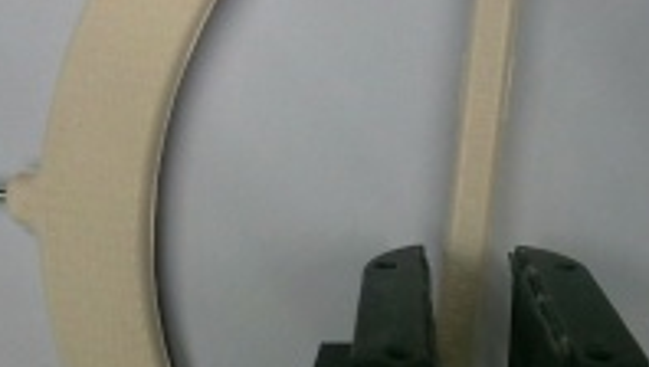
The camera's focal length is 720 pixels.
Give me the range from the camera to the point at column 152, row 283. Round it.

Approx. 12 cm.

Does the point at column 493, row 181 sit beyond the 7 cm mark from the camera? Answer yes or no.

Yes.

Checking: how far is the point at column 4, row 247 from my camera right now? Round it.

Approx. 12 cm.

